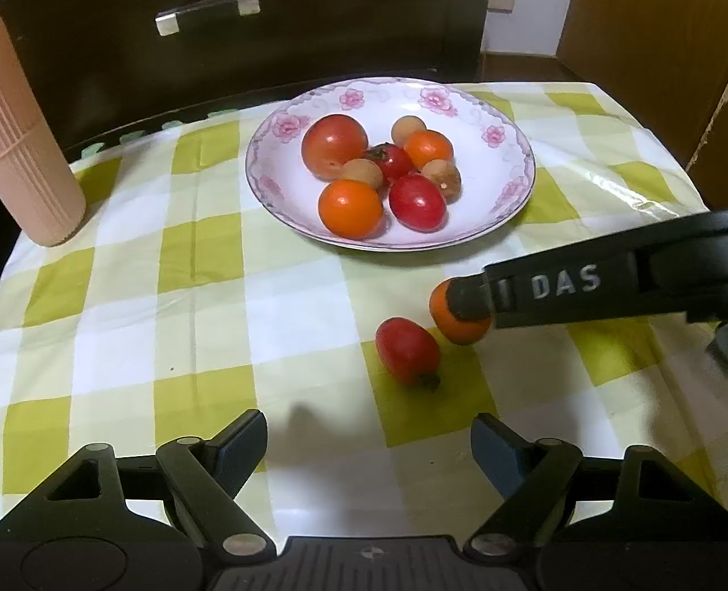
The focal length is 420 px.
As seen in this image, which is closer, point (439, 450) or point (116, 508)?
point (116, 508)

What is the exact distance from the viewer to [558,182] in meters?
0.284

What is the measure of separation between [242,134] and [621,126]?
0.332 metres

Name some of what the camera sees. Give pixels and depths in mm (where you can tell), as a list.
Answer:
- pink ribbed cylinder (6, 128)
- red cherry tomato (407, 351): 190 mm
- metal drawer handle (206, 12): 288 mm
- white floral plate (492, 179): 267 mm

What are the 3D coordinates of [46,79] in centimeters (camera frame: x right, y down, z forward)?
(-30.5, -21.6, 28.1)

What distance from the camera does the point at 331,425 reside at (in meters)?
0.191

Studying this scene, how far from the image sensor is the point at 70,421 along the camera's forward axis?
18.5 centimetres

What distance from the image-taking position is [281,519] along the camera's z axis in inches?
6.49

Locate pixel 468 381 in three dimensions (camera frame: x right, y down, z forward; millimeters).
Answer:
(52, 42, 203)

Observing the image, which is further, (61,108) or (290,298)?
(61,108)

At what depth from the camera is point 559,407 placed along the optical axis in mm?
192

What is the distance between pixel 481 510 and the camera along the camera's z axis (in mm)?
167

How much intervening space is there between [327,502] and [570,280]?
139mm

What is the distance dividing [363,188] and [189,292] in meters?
0.117

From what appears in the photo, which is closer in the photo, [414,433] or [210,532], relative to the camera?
[210,532]

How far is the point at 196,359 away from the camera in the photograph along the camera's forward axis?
0.691 feet

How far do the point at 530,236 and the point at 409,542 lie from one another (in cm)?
23.3

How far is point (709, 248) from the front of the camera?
0.202 ft
